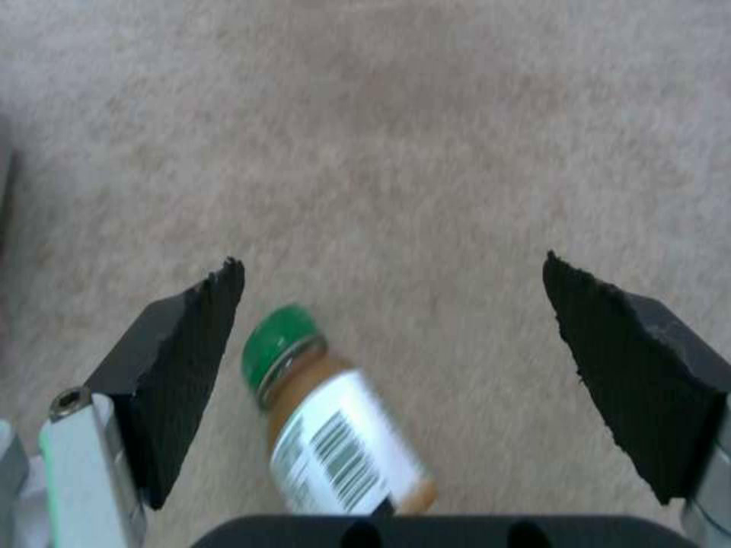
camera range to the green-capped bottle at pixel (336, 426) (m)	0.15
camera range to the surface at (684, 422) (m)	0.07
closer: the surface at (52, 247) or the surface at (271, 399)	surface at (271, 399)
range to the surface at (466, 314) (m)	0.22
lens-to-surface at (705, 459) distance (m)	0.07
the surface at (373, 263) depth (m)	0.23
